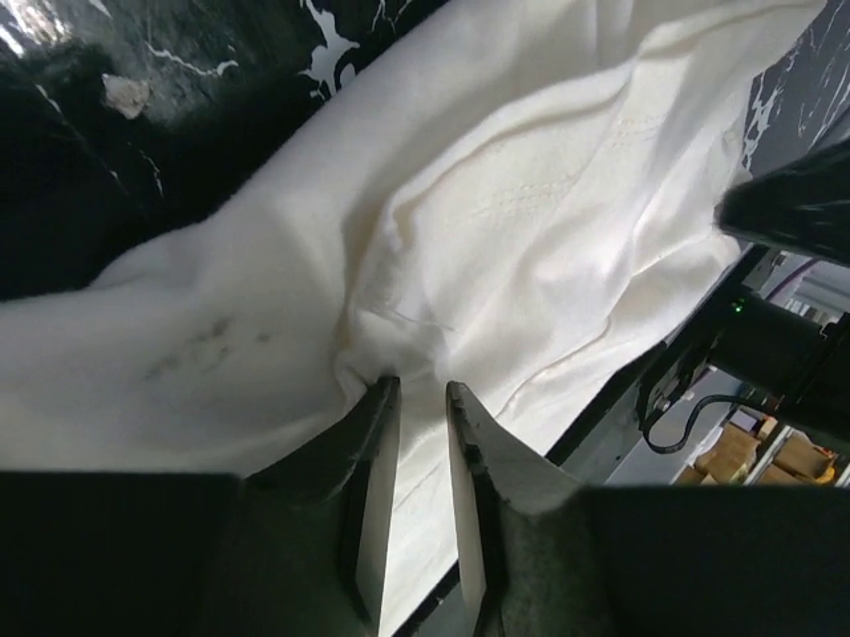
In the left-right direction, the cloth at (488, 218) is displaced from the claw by 1.6 cm to the right.
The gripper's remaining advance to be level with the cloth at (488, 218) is 1.3 cm.
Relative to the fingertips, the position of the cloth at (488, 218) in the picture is higher.
